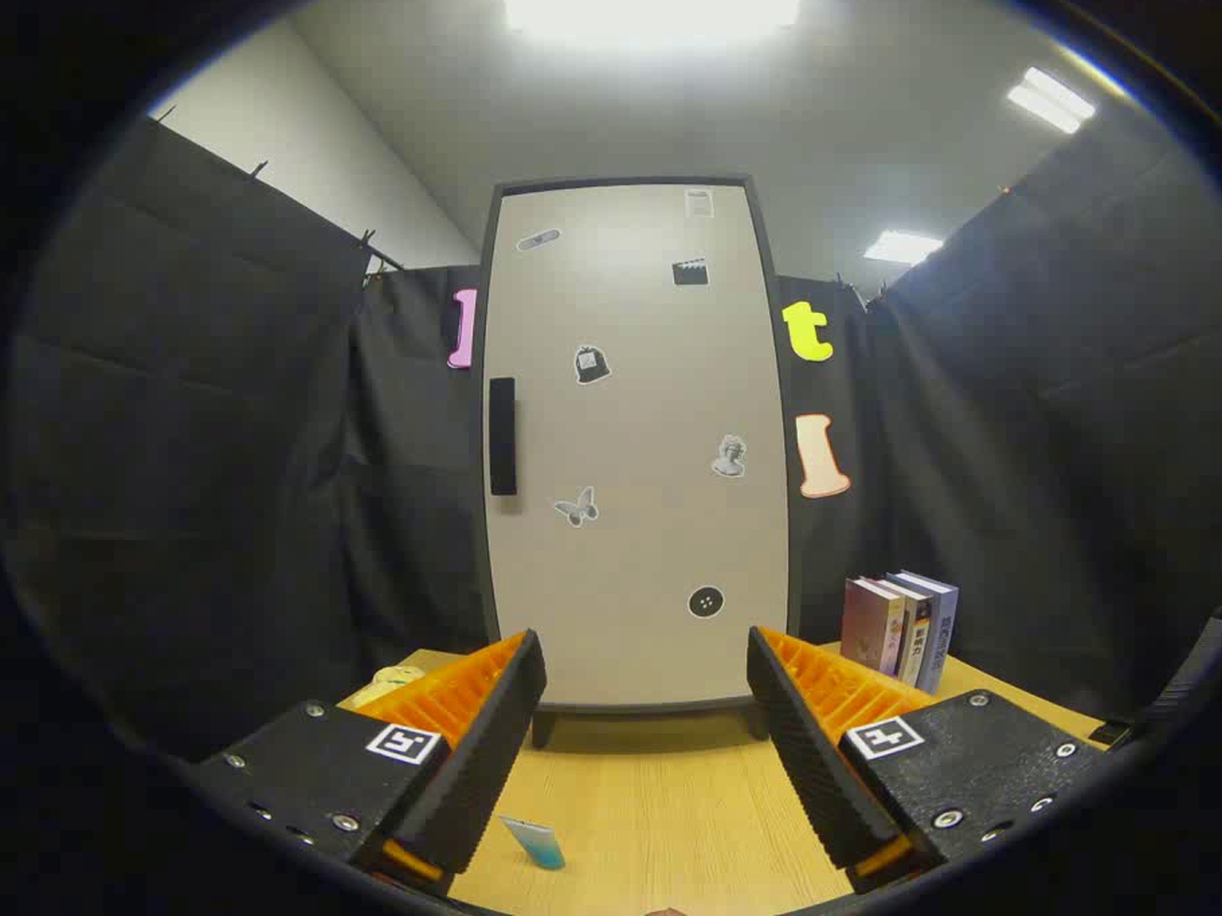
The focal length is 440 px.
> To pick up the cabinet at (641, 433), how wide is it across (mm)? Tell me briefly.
Edge to edge, the cabinet at (641, 433) spans 336 mm.
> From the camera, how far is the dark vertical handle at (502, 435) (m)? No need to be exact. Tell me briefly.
The depth of the dark vertical handle at (502, 435) is 0.46 m.
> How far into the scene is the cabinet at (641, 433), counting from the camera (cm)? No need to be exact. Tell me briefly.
Seen from the camera, the cabinet at (641, 433) lies at a depth of 47 cm.
